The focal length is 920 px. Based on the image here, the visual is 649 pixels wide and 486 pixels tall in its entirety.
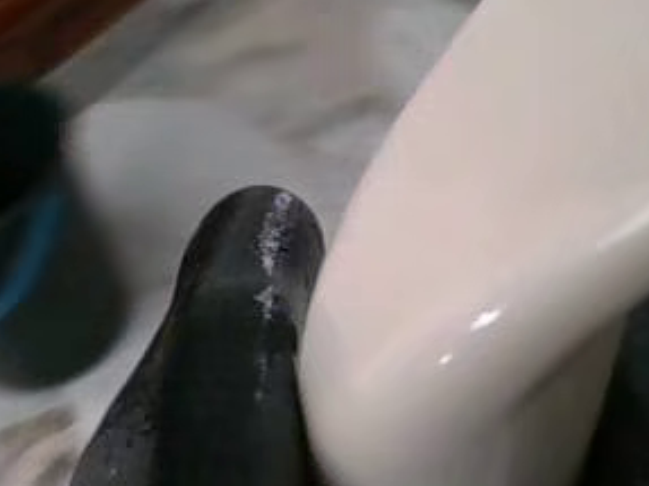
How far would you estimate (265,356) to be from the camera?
66 mm

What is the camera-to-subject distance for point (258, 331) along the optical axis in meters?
0.07

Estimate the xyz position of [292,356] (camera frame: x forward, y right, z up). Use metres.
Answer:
(0.066, -0.002, -0.008)

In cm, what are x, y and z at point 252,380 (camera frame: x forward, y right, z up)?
(6.4, -0.5, -1.0)

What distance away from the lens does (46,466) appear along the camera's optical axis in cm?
93.4

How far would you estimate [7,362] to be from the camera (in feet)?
3.08

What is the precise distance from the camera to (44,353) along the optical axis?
3.092ft

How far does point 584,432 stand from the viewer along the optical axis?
0.206 feet

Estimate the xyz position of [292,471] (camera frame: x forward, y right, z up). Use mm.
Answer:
(60, -2, -15)

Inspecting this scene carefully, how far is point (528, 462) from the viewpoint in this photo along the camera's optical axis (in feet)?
0.20

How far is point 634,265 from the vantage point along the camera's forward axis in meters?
0.07

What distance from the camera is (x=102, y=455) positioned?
0.07 meters
